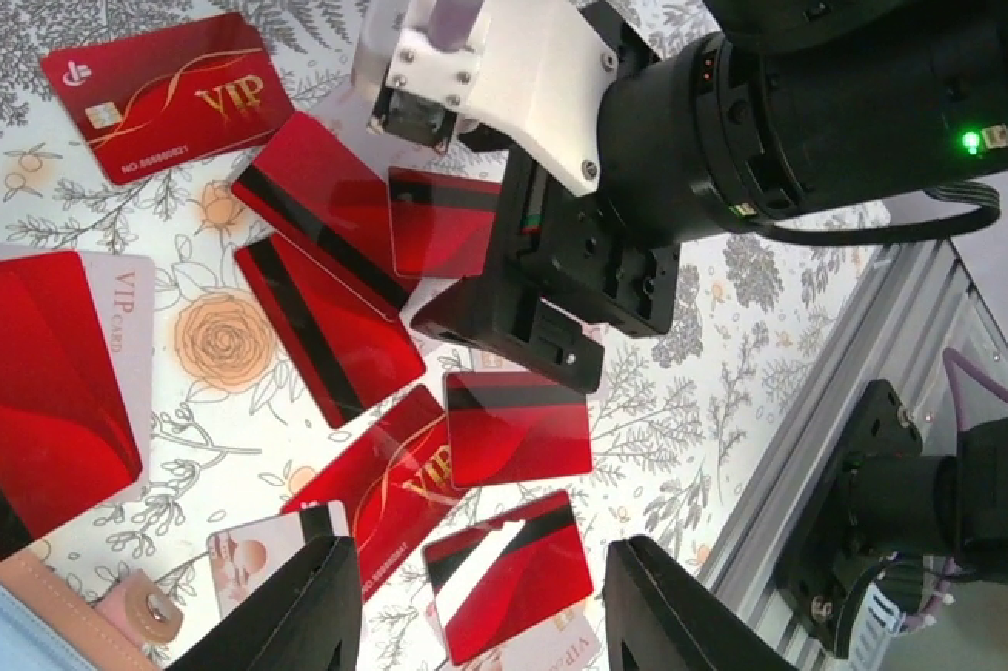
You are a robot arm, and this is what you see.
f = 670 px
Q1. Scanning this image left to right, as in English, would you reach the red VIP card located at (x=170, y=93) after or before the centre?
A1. Before

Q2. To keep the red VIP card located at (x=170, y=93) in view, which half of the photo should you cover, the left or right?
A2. Right

